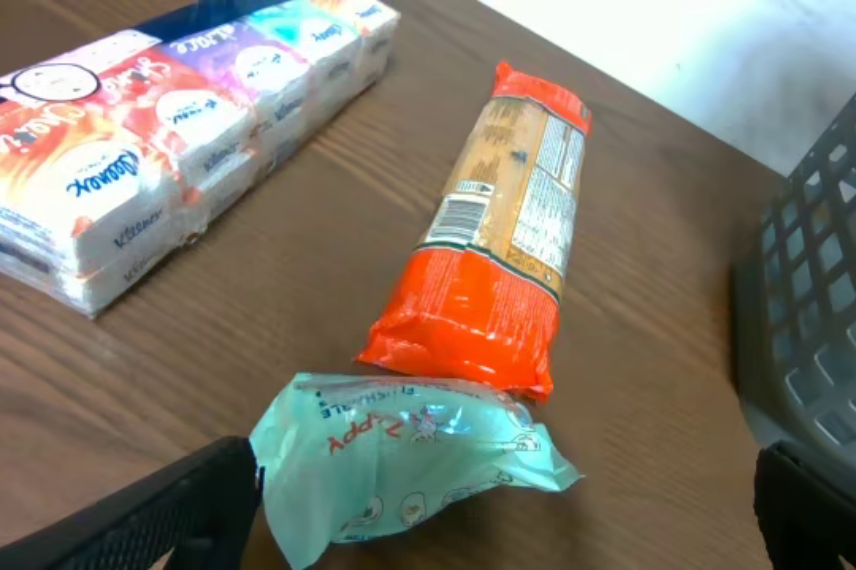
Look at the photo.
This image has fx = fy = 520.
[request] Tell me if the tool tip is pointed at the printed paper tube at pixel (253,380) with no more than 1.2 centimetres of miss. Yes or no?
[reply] I can't spot any printed paper tube.
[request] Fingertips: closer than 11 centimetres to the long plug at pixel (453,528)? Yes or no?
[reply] I can't spot any long plug.
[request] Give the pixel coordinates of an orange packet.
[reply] (495,238)
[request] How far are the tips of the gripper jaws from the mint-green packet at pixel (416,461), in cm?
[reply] Distance is 9.6 centimetres.
